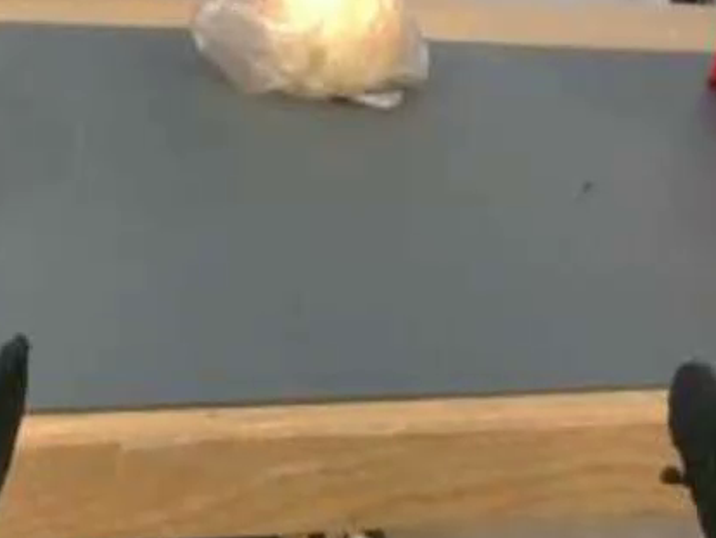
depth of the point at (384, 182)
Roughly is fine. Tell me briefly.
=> The point at (384, 182) appears at a camera distance of 34 centimeters.
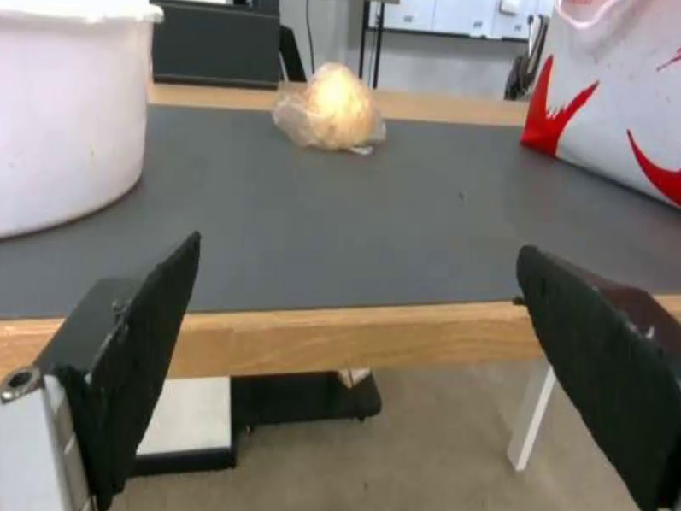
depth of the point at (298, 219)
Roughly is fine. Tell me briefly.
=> The point at (298, 219) appears at a camera distance of 29 centimeters.
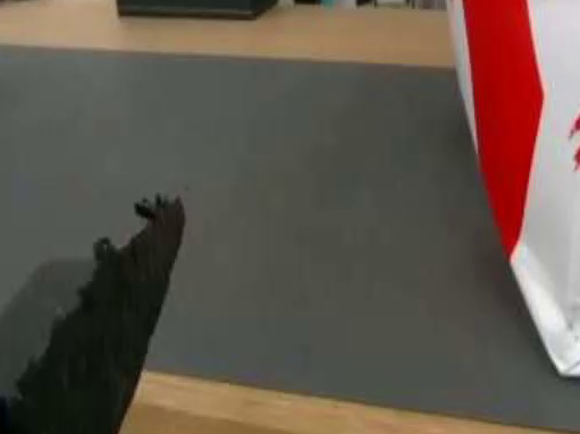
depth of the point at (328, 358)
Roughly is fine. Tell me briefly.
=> The point at (328, 358) appears at a camera distance of 24 centimeters.
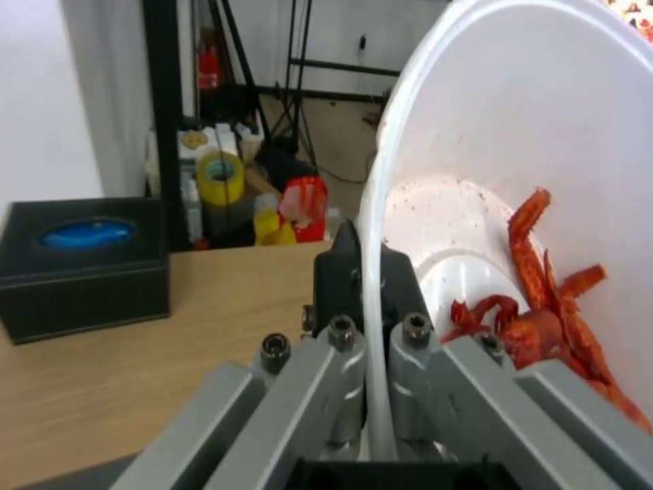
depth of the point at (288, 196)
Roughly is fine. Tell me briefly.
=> The point at (288, 196) appears at a camera distance of 155 centimeters.
